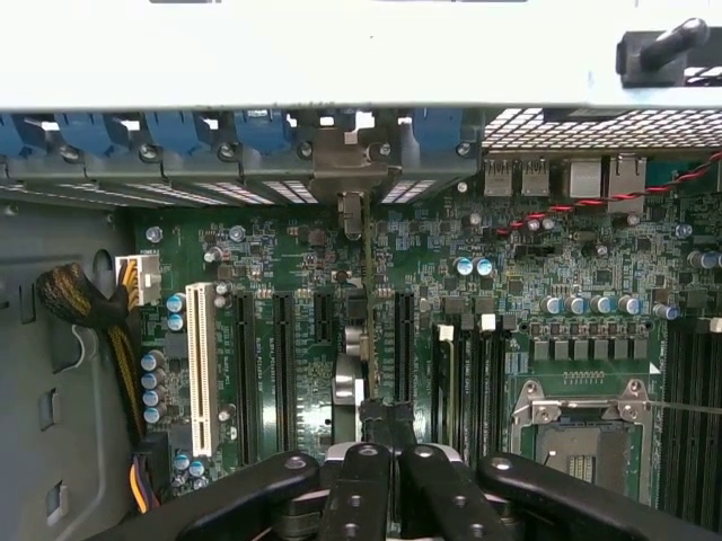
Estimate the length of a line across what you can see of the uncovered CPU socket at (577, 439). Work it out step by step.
Actual size ~ 7.7 cm
Endpoints: (510, 438), (651, 442)
Apparent size = sqrt((651 - 510)**2 + (442 - 438)**2) = 141 px
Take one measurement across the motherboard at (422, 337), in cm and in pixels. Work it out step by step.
Actual size ~ 27.6 cm
Endpoints: (142, 331), (668, 344)
Apparent size = sqrt((668 - 142)**2 + (344 - 331)**2) = 526 px
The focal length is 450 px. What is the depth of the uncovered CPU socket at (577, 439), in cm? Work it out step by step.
Depth = focal length * actual size / apparent size = 450 * 7.7 / 141 = 24.6 cm
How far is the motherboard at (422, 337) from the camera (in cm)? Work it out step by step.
Depth = focal length * actual size / apparent size = 450 * 27.6 / 526 = 23.6 cm
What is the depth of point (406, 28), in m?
0.073
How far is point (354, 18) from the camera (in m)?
0.072
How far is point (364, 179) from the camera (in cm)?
12.4
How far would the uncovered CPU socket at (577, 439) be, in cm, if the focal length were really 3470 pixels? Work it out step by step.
Depth = focal length * actual size / apparent size = 3470 * 7.7 / 141 = 189.5 cm
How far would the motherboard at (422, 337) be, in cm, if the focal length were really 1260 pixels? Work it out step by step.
Depth = focal length * actual size / apparent size = 1260 * 27.6 / 526 = 66.1 cm
